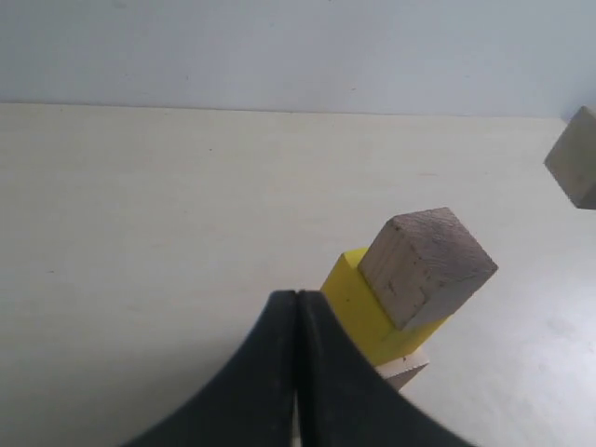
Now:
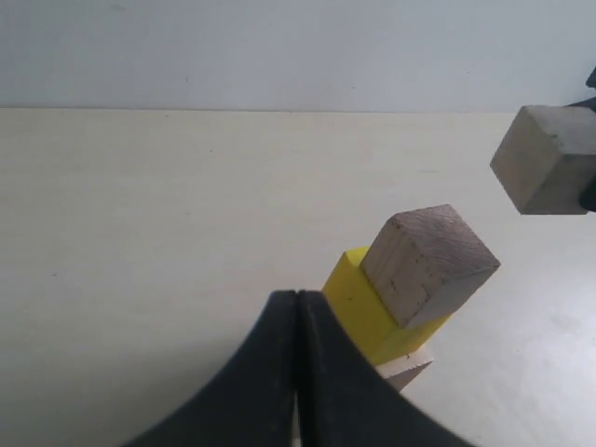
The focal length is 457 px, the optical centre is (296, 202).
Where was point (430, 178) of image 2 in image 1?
[429, 181]
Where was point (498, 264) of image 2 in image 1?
[496, 267]
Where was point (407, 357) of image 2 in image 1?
[403, 359]
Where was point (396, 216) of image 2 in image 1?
[395, 218]
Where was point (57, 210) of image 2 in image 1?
[56, 207]
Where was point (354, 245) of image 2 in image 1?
[352, 246]
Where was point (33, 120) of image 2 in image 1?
[33, 117]
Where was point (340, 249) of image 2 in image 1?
[338, 250]
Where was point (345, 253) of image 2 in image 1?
[344, 254]
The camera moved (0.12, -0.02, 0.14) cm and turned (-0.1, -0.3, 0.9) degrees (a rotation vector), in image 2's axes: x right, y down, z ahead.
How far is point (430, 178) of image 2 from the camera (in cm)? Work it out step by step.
Same point in image 1: (429, 181)
Lens distortion: small
With the camera's turn undone = (429, 181) rotated by (0.1, 0.3, -0.9) degrees = (431, 178)
Shift in x = 431 - 430 = 1 px, too small to triangulate
Estimated depth ≈ 64.6 cm
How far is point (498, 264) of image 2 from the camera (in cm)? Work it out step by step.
Same point in image 1: (496, 267)
Lens distortion: small
With the camera's turn undone = (496, 267) rotated by (0.1, 0.3, -0.9) degrees = (500, 263)
Shift in x = 500 - 498 = 2 px, too small to triangulate
Estimated depth ≈ 26.5 cm
